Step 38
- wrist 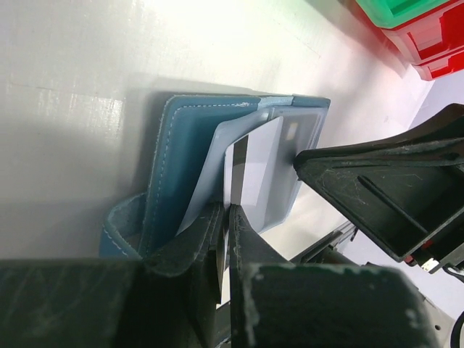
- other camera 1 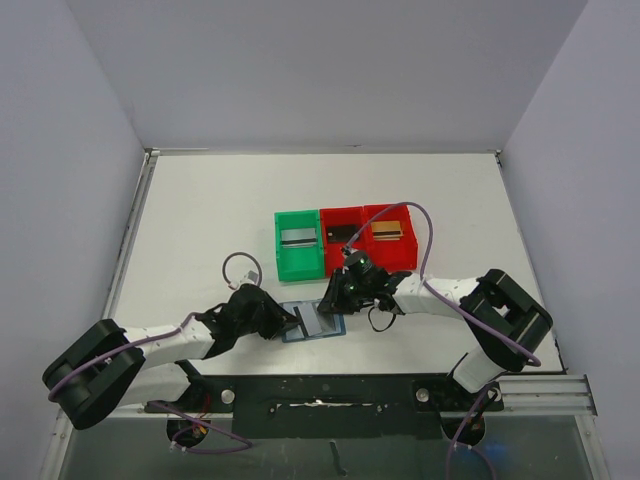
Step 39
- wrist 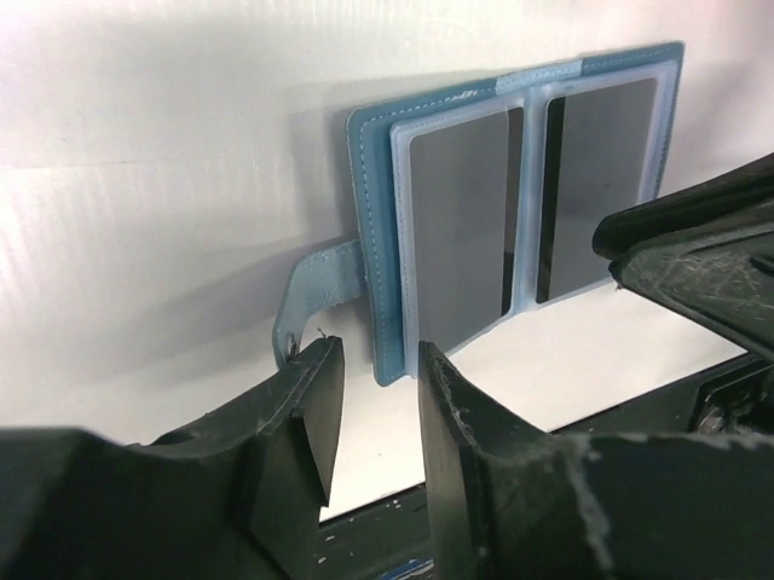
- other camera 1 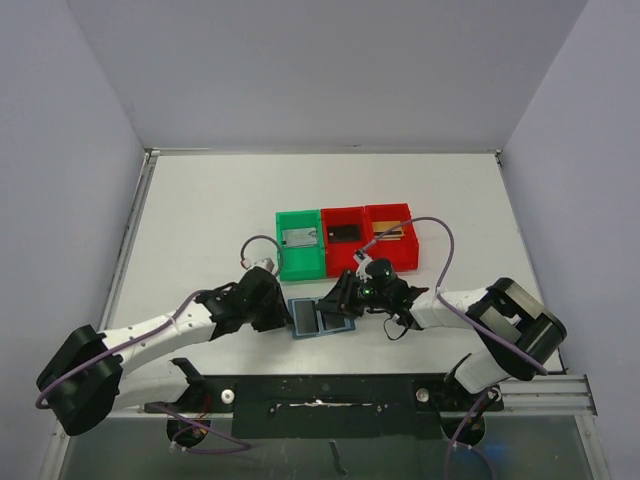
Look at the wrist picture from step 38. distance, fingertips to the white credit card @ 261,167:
1.2 in.
